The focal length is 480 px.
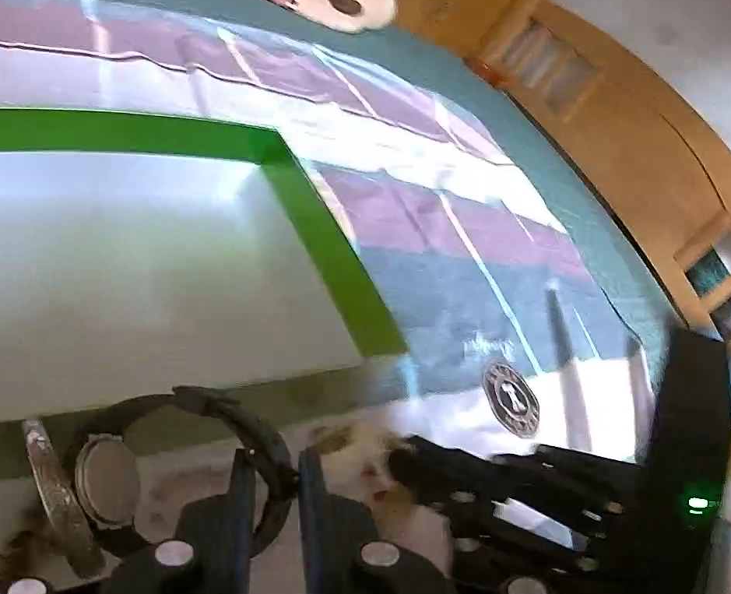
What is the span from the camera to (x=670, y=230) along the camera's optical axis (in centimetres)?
121.3

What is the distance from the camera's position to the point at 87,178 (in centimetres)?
28.7

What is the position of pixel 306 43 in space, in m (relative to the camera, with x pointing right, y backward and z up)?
(-0.083, -0.742, 0.438)

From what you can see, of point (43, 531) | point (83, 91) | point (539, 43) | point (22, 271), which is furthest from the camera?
point (539, 43)

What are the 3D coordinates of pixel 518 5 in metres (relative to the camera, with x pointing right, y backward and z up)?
(0.622, -1.501, 1.091)

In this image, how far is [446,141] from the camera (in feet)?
2.587

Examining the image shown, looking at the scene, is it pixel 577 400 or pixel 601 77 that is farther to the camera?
pixel 601 77

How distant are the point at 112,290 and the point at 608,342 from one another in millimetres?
685

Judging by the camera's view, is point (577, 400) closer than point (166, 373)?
No

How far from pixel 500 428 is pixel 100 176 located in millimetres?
378

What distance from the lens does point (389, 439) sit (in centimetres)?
31.6

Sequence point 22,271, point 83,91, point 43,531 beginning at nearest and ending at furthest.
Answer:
point 43,531 < point 22,271 < point 83,91

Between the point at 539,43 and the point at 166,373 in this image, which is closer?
the point at 166,373

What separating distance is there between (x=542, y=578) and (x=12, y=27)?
0.665 meters

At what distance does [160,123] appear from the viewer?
288 mm

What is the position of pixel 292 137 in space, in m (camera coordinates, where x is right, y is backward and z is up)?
(-0.075, -0.504, 0.176)

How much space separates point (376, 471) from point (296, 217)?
0.182m

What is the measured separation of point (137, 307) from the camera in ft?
0.874

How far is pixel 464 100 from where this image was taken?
110.9 cm

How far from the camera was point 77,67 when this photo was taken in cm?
38.9

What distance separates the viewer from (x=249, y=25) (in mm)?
700

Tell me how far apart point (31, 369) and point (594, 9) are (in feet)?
6.009

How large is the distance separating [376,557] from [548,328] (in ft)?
1.793
